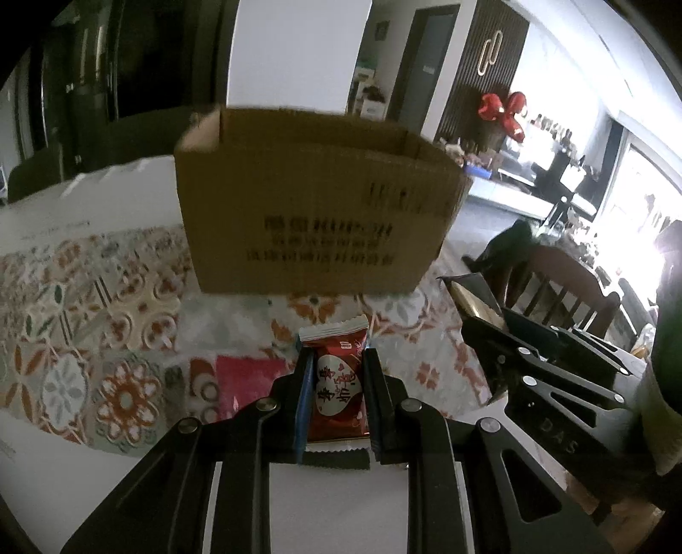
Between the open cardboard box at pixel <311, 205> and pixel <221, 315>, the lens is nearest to the open cardboard box at pixel <311, 205>.
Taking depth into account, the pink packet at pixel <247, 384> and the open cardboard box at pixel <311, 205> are 13.8 cm apart.
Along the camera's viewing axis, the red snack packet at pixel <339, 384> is 10.8 cm out.
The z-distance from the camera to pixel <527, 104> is 162.8 cm.
